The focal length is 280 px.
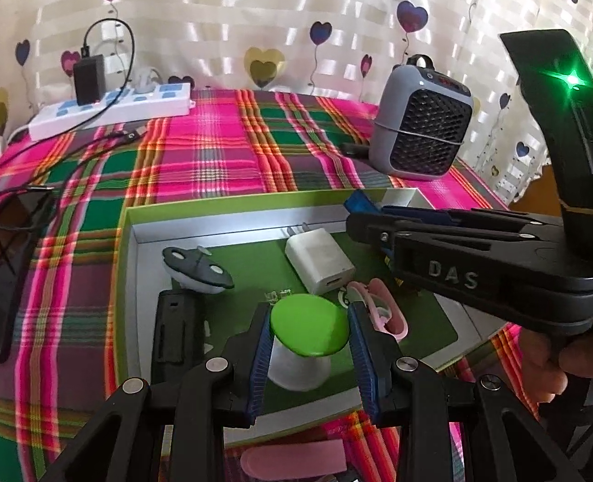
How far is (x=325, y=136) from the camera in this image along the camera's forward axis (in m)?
0.353

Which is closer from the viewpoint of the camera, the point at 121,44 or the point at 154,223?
the point at 154,223

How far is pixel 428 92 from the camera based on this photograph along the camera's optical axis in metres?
0.234

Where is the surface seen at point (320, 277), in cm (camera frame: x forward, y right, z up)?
(17.1, 1.5, -2.2)

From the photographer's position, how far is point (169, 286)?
0.167 meters

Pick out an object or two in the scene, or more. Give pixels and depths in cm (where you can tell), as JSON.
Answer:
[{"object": "white charger", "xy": [320, 263], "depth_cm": 17.9}, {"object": "green-floored tray", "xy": [134, 223], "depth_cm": 16.8}, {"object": "green lid", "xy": [309, 332], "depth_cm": 10.7}, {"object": "phone", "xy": [1, 274]}, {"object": "pink clip", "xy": [380, 311], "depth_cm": 16.8}, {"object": "black block", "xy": [175, 329], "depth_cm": 12.9}]

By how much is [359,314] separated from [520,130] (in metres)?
0.896

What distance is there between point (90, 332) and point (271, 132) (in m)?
0.293

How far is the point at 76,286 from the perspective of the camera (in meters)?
0.150

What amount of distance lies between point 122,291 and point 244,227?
9.8 cm

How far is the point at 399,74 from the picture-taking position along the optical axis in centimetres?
23.5

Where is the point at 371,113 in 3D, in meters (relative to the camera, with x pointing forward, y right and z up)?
(0.466, 0.135, 0.231)

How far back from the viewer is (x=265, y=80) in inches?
16.81

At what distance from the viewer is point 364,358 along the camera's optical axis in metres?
0.084

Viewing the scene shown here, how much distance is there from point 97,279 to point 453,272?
0.203 m

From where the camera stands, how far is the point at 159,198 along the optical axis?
21.9 cm

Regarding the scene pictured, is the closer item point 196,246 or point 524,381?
point 524,381

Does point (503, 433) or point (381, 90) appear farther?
point (381, 90)
